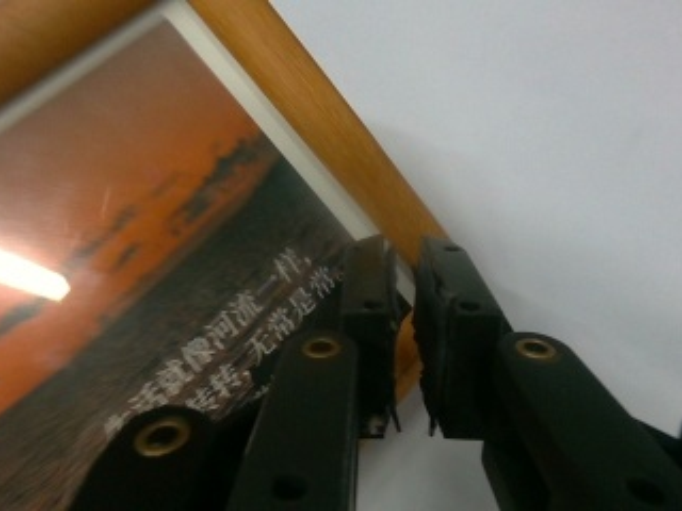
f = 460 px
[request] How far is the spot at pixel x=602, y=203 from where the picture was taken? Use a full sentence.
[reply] In this image, the depth of the spot at pixel x=602, y=203 is roughly 15.6 cm.
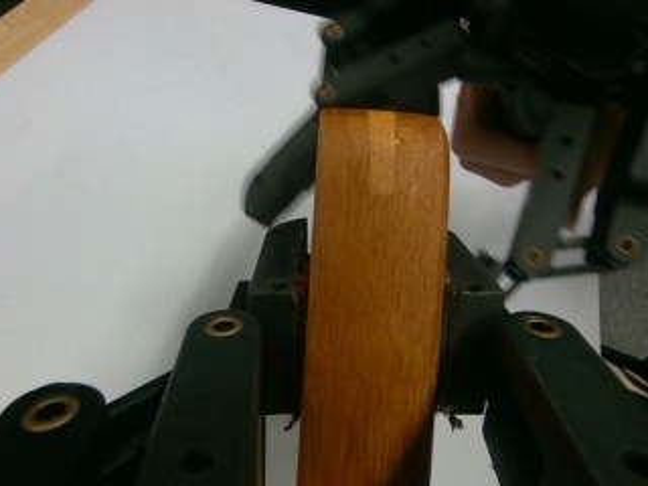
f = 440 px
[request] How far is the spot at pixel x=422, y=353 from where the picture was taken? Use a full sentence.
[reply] In this image, the depth of the spot at pixel x=422, y=353 is roughly 7.7 cm.
